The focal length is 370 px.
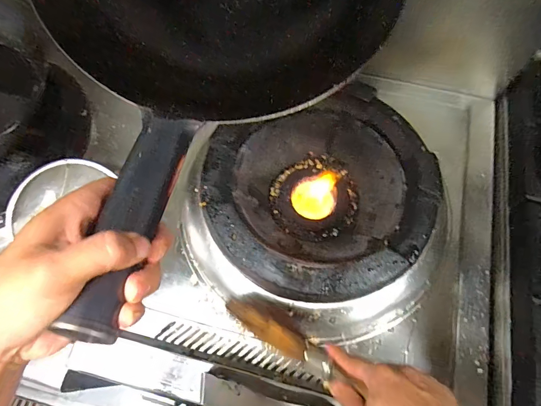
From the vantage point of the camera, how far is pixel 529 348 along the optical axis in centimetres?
49.1

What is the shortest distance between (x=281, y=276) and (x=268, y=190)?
213 millimetres

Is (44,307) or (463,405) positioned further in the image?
(463,405)

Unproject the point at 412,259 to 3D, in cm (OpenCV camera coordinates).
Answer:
(22.1, 8.7, 57.2)

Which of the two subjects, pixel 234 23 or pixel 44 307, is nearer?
pixel 44 307

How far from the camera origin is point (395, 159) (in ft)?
2.129

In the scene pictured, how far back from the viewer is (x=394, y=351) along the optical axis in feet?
1.903

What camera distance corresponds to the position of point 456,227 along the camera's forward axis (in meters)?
0.659

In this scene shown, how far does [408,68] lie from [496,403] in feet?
2.179

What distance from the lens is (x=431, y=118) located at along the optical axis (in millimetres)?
770

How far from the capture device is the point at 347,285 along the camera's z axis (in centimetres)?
52.8

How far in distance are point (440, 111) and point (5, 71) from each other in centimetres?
87.9

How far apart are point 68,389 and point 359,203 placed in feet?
1.862

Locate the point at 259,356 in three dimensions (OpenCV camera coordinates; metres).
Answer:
(-0.017, 0.243, 0.582)

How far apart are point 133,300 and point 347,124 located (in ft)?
1.876

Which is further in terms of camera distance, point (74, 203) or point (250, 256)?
point (250, 256)

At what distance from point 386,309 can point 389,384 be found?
0.219 metres

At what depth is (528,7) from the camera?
0.702 metres

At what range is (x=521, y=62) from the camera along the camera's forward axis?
2.326 feet

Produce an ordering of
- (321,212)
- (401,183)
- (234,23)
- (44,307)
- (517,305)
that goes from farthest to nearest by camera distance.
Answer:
(321,212) > (401,183) > (517,305) > (234,23) > (44,307)

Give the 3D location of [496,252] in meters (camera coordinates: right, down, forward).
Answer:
(0.373, 0.082, 0.604)

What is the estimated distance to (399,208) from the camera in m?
0.628

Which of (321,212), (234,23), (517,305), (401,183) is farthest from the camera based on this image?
(321,212)
